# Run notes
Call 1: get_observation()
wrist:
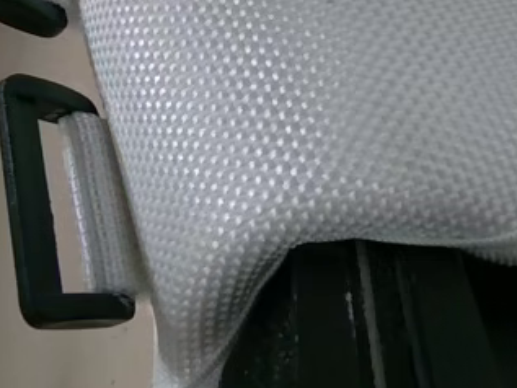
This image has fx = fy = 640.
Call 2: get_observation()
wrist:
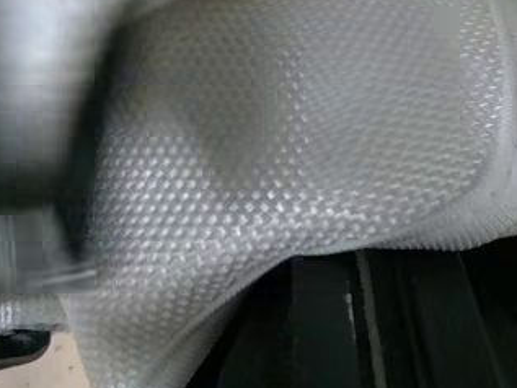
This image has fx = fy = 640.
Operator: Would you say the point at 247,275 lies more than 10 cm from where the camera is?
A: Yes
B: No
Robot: B
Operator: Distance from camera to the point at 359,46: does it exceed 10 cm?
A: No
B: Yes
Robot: A
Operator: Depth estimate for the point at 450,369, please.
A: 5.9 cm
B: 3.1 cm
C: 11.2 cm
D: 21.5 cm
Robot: A
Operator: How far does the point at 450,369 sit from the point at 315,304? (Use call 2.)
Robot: 1.4 cm
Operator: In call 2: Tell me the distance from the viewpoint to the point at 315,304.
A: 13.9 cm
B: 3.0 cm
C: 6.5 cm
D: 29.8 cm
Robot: C
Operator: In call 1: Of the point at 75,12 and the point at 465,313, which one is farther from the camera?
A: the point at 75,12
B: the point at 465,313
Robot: A
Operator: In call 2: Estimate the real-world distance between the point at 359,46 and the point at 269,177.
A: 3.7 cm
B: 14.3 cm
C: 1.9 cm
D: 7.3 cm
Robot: C
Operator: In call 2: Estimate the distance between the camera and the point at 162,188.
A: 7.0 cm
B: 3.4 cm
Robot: A
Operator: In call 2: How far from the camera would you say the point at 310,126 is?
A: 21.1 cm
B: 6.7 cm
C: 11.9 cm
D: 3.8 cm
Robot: B
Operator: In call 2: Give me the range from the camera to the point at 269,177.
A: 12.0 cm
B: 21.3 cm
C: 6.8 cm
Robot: C
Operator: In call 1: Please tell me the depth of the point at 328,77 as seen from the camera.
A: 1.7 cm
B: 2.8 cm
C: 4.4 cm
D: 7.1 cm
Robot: D
